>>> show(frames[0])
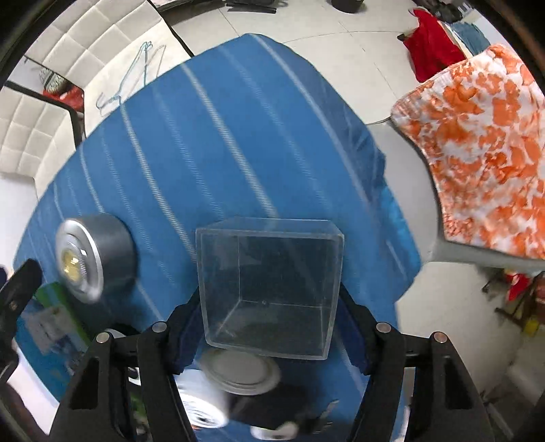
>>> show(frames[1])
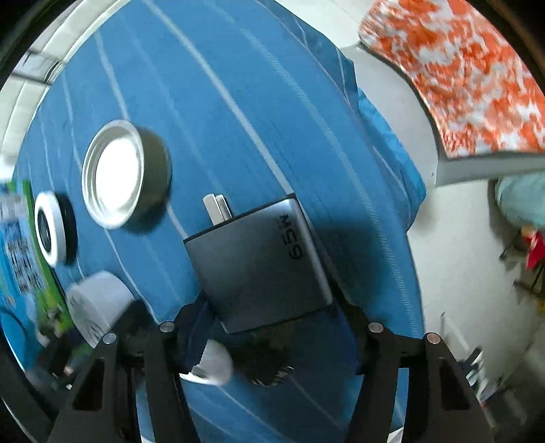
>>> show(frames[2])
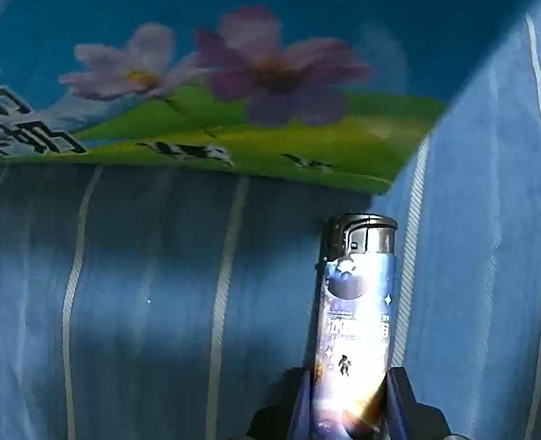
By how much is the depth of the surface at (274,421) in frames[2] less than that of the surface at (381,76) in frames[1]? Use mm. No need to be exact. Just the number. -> 273
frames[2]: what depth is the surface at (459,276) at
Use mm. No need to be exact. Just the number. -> 133
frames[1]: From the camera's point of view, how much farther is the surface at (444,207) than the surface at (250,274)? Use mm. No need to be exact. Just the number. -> 725
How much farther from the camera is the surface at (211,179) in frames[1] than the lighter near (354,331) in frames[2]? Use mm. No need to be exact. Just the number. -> 26
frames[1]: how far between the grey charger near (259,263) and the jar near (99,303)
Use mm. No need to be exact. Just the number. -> 128
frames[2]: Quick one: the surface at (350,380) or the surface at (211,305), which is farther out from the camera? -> surface at (211,305)
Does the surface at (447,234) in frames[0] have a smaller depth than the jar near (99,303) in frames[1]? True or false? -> false
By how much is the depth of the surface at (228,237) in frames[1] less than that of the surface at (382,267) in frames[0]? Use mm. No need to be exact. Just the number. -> 48
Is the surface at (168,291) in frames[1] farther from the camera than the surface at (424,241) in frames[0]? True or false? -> false
